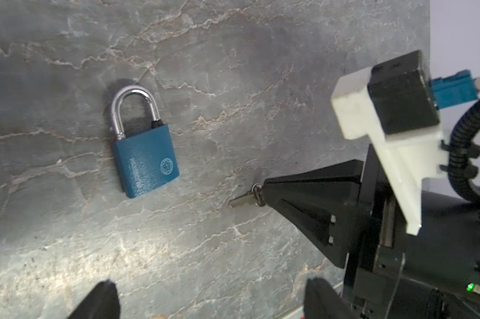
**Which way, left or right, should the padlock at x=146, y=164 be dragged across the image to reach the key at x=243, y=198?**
right

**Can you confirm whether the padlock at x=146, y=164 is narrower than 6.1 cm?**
yes

